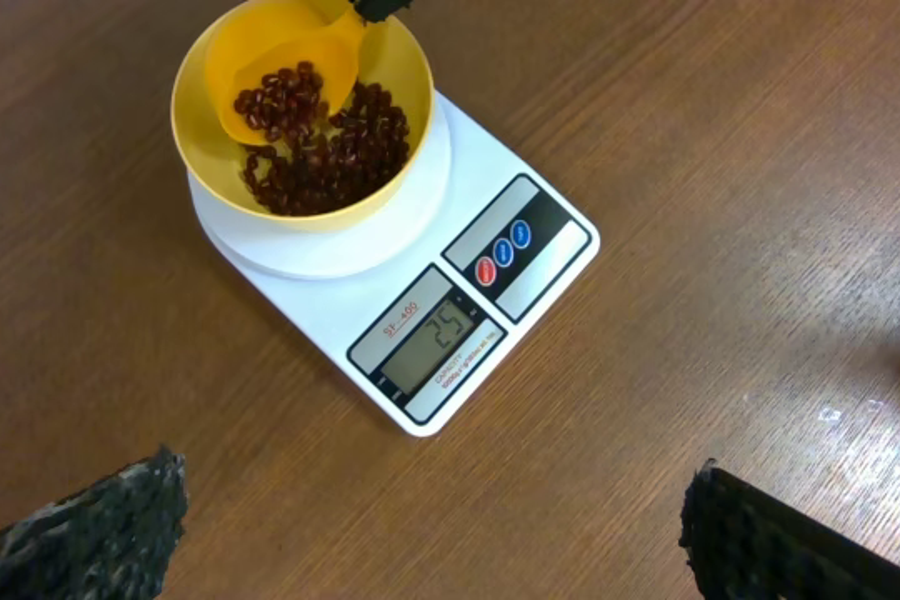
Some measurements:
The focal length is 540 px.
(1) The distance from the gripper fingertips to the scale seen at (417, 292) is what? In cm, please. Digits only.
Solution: 19.7
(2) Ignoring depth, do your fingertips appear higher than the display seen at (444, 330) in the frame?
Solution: no
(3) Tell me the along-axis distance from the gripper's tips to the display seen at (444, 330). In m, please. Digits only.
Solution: 0.180
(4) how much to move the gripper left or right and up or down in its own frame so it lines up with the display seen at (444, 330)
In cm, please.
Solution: right: 0.1 and down: 6.8
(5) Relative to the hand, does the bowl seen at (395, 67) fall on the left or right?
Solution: left
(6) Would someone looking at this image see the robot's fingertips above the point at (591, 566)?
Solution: yes
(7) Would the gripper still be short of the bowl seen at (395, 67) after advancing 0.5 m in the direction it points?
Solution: no
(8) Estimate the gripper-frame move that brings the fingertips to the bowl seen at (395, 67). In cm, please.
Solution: left: 2.3, up: 5.8 and forward: 22.7
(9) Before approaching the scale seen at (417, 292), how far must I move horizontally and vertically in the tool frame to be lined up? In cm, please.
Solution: left: 1.3 and down: 5.0
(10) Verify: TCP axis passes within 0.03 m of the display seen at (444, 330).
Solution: no
